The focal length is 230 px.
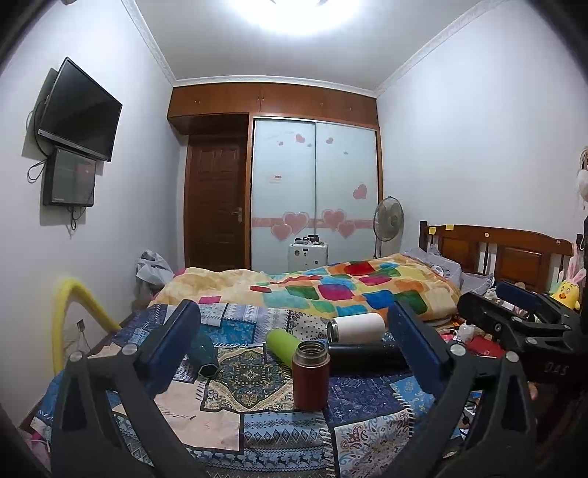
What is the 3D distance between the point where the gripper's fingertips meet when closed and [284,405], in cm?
32.1

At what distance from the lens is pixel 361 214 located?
99.57 inches

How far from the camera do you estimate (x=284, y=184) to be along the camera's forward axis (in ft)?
7.89

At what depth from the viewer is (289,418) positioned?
283 millimetres

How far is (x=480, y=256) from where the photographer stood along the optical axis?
1.15 meters

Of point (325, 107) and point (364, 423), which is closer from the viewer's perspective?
point (364, 423)

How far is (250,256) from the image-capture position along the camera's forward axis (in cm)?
239.0

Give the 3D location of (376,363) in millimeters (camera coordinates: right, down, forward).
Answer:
(170, 263, 397)

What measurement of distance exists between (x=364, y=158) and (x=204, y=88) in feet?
6.96

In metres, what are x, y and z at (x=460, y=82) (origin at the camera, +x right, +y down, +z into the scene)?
(1.256, -1.171, 1.055)

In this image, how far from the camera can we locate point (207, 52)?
1.57m

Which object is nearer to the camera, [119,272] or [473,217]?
[473,217]

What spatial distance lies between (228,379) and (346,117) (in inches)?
109.09

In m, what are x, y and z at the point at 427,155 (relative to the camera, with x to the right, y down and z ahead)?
(1.176, -0.722, 1.658)

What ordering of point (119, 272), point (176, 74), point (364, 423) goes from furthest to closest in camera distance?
point (176, 74) → point (119, 272) → point (364, 423)

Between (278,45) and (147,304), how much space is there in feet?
8.98

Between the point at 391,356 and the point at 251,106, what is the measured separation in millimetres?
2615

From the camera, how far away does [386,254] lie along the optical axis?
7.919 ft

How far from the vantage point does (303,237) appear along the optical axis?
226.4 cm

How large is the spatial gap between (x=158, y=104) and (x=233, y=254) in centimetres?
211.8

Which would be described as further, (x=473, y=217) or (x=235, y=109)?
(x=235, y=109)

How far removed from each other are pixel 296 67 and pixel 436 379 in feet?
8.94

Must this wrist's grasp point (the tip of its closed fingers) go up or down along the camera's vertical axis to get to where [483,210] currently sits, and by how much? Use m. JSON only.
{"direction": "up", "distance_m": 0.213}

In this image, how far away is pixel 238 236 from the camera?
9.662 feet

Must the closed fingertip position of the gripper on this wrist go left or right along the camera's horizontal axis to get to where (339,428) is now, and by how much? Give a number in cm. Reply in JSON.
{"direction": "right", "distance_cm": 7.0}

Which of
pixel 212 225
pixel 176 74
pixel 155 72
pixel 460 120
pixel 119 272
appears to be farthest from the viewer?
pixel 212 225

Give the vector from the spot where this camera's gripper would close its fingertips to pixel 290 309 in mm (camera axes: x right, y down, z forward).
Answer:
(-17, 233, 683)
